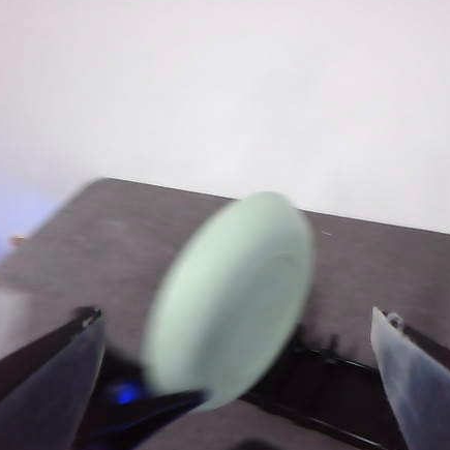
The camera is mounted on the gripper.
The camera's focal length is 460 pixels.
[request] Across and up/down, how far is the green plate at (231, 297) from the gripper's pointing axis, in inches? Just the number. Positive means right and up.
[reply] -0.5, -4.2
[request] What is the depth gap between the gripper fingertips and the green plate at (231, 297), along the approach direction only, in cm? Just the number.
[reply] 20.3
